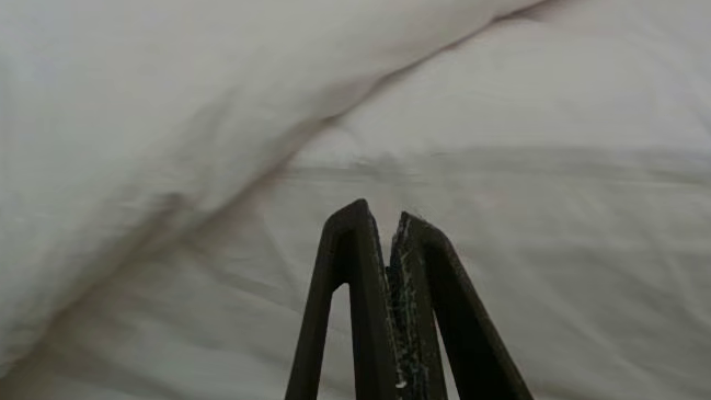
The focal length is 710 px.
Compute the norm of the vector from the spot at (547, 331) to the spot at (503, 182). In centimeters, please. No need to be exact. Leave out the unit. 11
In terms of depth, which comes first from the camera: the spot at (627, 20) or the spot at (203, 132)? spot at (203, 132)
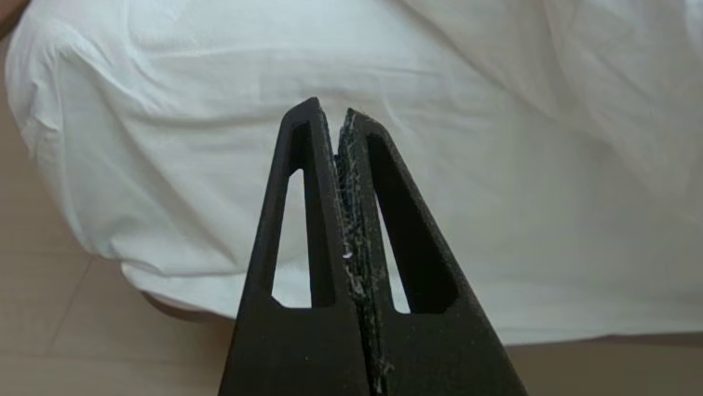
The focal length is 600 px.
Compute the norm of the vector from the spot at (50, 296) to the spot at (56, 343). In centimeters, please. No need to be exact. Leave out the unit. 9
In terms of depth, which comes first from the camera: the spot at (201, 341) or the spot at (537, 20)? spot at (537, 20)
